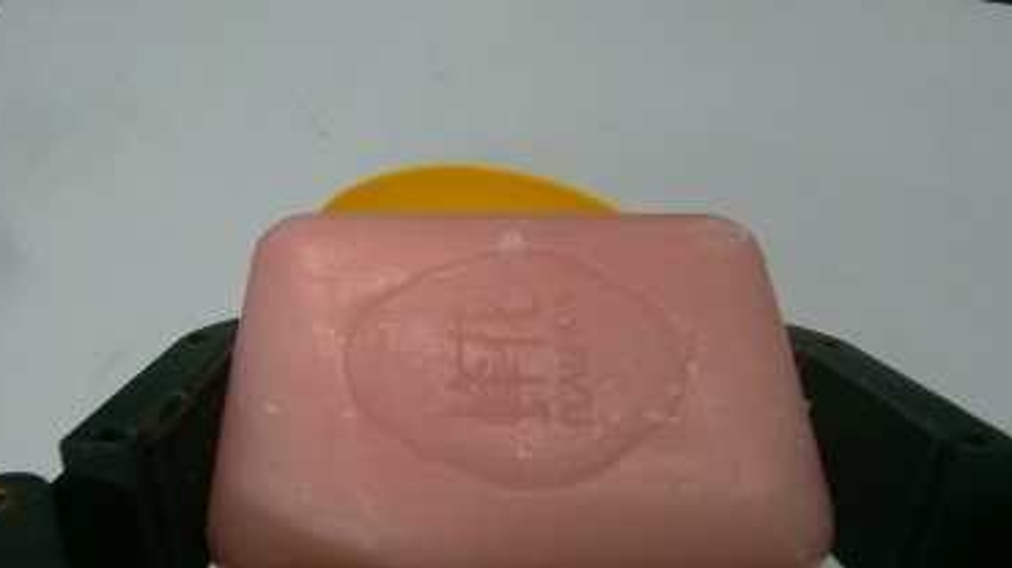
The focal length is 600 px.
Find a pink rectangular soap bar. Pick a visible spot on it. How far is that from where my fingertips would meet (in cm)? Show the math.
Where the fingertips would meet: at (501, 374), depth ≈ 11.2 cm
Pink rectangular soap bar: at (519, 412), depth ≈ 7.4 cm
Ahead = object depth - fingertip depth = 7.4 - 11.2 = -3.8 cm
Right of the fingertips ≈ -0.1 cm
Down from the fingertips ≈ 0.2 cm
Total distance = sqrt(ahead^2 + right^2 + down^2) = sqrt((-3.8)^2 + (-0.1)^2 + 0.2^2) = 3.8 cm
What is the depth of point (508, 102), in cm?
29.2
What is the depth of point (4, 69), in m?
0.387
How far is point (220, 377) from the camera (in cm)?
8.2
